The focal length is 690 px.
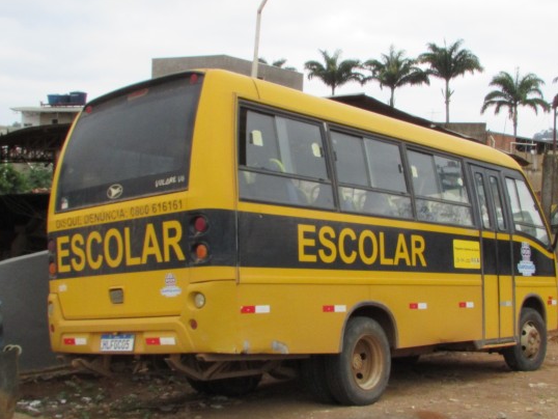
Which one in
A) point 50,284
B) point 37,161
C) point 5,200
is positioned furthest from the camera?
point 37,161

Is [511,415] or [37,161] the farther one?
[37,161]

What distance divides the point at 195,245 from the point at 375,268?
217cm

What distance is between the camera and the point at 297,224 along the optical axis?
19.3ft

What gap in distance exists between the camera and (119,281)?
5.75 meters

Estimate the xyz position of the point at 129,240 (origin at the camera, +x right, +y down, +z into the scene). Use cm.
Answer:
(-123, 25, 571)

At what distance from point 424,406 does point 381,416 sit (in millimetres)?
806

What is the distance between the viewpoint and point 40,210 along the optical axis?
51.6 ft

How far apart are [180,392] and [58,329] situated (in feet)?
6.37

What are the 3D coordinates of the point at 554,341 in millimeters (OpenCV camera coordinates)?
(4986, 2395, 12383)

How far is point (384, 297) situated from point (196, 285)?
230cm

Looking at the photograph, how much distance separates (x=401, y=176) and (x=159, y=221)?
9.70 ft

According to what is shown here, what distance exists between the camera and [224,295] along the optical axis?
17.1ft

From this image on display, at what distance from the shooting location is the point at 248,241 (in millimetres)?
5418

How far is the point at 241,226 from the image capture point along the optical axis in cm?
536

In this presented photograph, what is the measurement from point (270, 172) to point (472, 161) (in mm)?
3906

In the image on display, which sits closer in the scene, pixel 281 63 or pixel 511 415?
pixel 511 415

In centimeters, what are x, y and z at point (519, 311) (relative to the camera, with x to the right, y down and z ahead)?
(322, 137, 919)

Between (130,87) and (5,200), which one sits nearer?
(130,87)

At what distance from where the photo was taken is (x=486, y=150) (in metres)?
9.22

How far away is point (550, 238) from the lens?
33.3 feet

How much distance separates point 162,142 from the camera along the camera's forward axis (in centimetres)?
571

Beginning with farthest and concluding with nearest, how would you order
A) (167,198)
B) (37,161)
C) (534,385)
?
1. (37,161)
2. (534,385)
3. (167,198)
